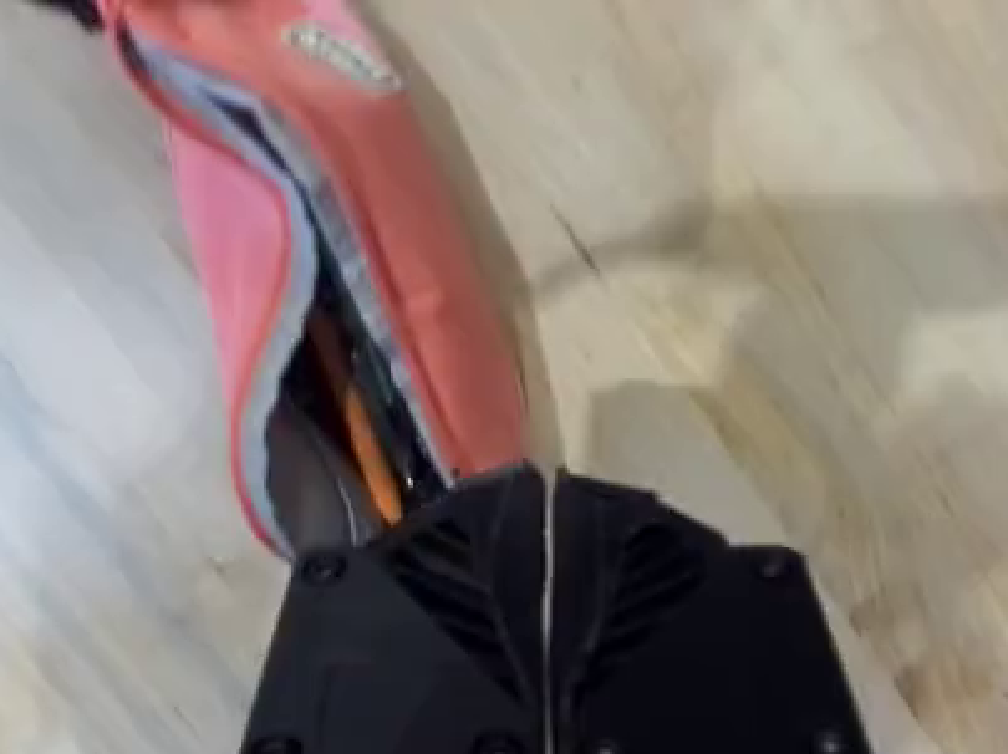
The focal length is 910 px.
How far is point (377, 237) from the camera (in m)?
0.263
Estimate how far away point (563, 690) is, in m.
0.147
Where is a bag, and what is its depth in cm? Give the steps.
Pixel: (362, 337)
Opposite edges: (200, 280), (453, 206)
Size in pixels = √((453 − 200)² + (280 − 206)²) = 264 px
Real size ≈ 8.5 cm
Distance = focal length × real size / size in pixels = 910 × 8.5 / 264 = 29.3 cm
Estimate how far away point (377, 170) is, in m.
0.270
